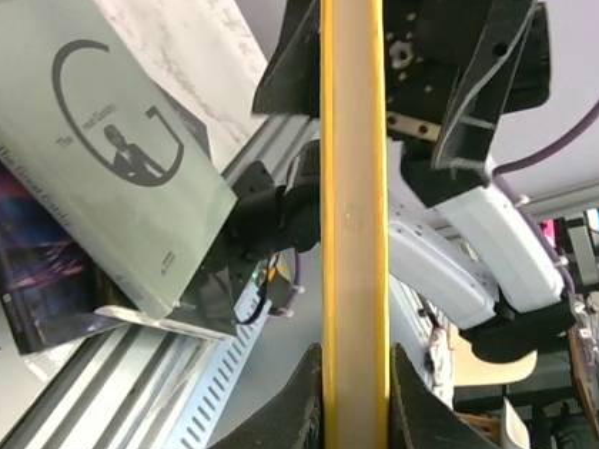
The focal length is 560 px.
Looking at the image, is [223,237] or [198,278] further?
[223,237]

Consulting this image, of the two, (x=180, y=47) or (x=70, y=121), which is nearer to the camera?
(x=70, y=121)

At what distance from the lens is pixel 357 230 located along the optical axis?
10.7 cm

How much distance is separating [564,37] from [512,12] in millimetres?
467

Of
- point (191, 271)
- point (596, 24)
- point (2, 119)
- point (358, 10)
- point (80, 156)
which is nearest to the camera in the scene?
point (358, 10)

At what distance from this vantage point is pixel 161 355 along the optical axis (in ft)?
1.495

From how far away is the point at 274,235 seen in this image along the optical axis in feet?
1.752

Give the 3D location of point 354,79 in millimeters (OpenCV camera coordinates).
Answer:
(11, -29, 114)

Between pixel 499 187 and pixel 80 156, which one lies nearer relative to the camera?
pixel 80 156

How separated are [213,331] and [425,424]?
387 mm

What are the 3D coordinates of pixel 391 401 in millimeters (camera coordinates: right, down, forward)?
(17, 32, 99)

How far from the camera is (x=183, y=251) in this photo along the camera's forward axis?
1.308 feet

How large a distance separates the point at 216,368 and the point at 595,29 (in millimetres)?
597

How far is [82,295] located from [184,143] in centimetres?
14.9

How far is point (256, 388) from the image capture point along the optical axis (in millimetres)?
540

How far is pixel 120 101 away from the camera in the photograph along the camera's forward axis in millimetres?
404

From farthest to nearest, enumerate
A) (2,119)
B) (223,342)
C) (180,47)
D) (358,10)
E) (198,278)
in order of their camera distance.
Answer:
1. (180,47)
2. (223,342)
3. (198,278)
4. (2,119)
5. (358,10)

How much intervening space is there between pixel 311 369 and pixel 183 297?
32.4 centimetres

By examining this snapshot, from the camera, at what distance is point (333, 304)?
105 millimetres

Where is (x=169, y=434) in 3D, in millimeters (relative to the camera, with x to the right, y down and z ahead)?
(-101, 163, 434)

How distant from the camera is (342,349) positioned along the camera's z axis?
0.102m

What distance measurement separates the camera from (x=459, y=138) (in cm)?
29.0

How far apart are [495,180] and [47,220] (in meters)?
0.344
